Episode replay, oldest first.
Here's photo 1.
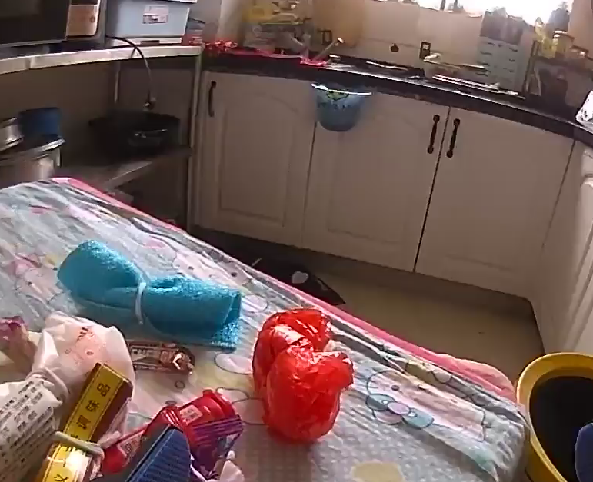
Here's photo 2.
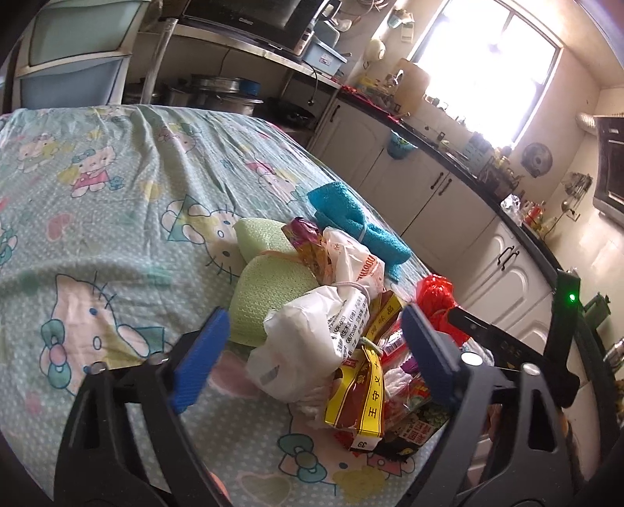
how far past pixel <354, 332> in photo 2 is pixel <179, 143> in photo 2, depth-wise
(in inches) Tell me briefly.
6.8 in behind.
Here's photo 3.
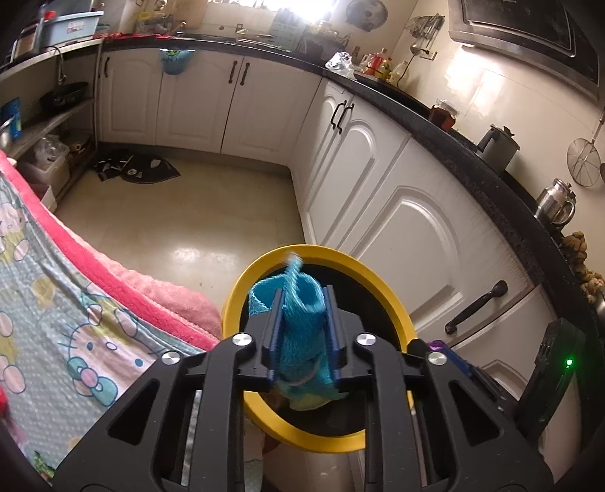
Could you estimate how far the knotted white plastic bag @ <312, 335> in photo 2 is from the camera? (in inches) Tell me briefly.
About 4.0 in.
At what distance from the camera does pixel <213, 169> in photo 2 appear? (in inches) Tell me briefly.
I'd estimate 11.9 in.
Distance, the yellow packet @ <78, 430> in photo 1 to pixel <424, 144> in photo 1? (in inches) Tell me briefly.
Roughly 54.2 in.
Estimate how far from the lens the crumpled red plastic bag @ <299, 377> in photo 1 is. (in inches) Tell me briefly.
Depth: 10.6 in.
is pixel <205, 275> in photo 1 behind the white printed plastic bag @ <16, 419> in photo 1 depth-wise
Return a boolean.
True
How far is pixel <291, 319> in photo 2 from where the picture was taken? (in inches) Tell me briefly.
It's roughly 4.0 in from the lens.
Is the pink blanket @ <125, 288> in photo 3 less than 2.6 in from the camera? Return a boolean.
False
